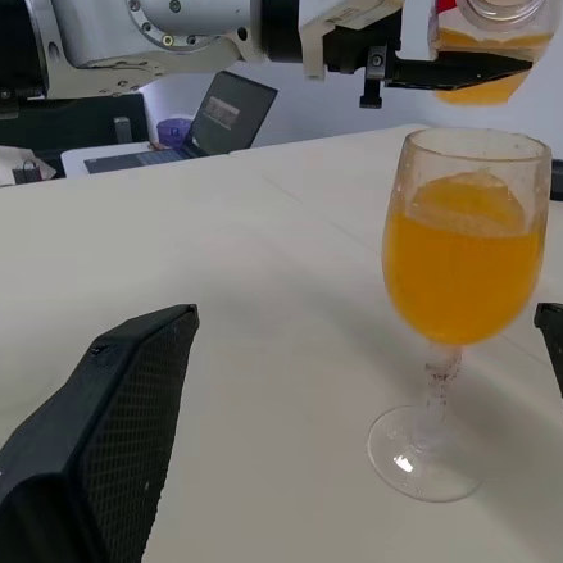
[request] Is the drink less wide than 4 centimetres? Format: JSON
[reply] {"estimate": false}
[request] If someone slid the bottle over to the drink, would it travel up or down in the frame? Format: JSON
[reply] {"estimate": "down"}
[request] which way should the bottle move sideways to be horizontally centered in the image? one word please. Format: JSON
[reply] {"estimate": "left"}
